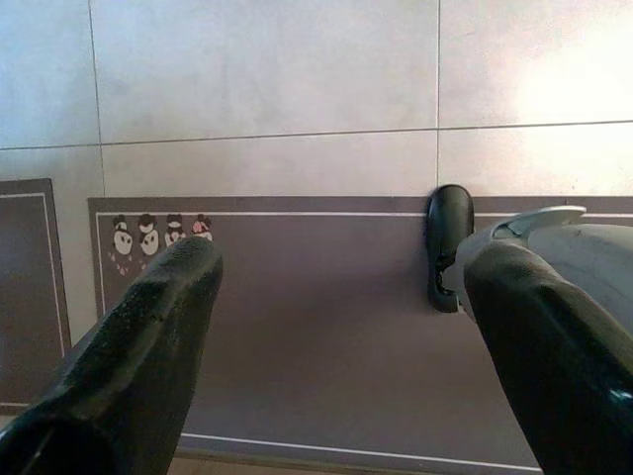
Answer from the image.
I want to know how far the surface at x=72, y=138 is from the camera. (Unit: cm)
68cm
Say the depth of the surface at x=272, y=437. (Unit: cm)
69cm
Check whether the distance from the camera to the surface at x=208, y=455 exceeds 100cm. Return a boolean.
false
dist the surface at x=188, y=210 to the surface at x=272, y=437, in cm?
41cm
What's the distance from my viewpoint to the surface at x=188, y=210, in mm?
664mm
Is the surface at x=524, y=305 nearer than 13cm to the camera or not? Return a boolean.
true
